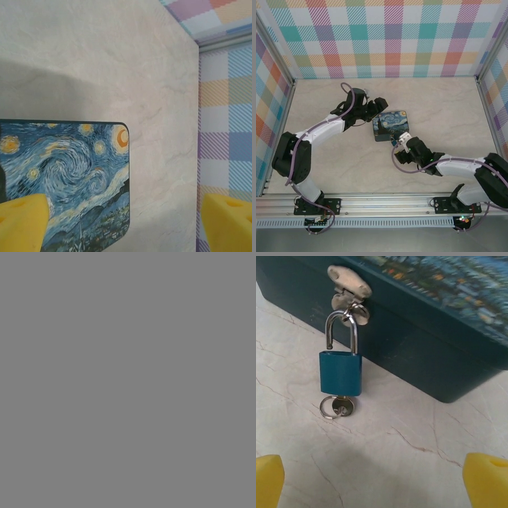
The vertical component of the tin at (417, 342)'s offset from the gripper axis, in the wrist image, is 41 mm up.
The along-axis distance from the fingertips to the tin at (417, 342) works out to 44 mm.
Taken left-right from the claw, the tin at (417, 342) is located 23 mm right.
